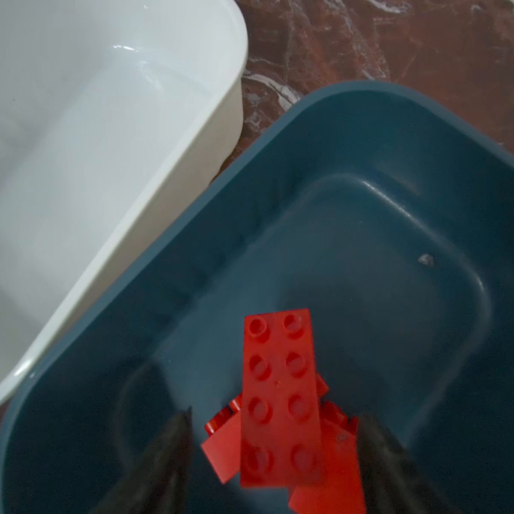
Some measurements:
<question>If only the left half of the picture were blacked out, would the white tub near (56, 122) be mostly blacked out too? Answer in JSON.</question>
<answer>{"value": "yes"}</answer>
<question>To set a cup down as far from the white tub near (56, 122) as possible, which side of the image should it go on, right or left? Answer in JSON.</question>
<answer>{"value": "right"}</answer>
